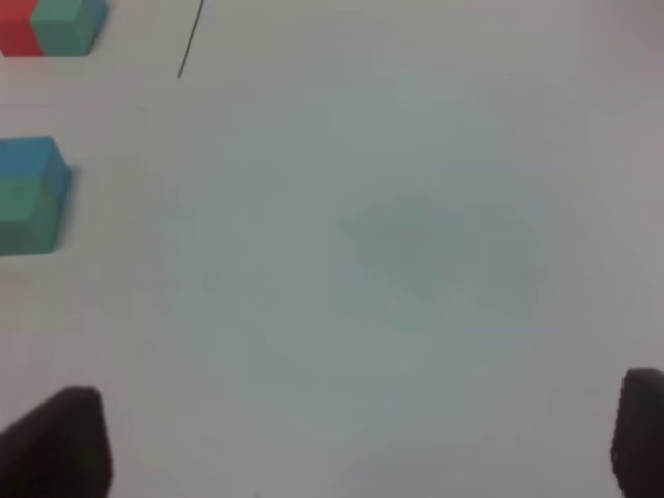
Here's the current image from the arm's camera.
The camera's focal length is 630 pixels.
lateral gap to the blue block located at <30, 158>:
left 20 cm
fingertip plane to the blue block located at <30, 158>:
34 cm
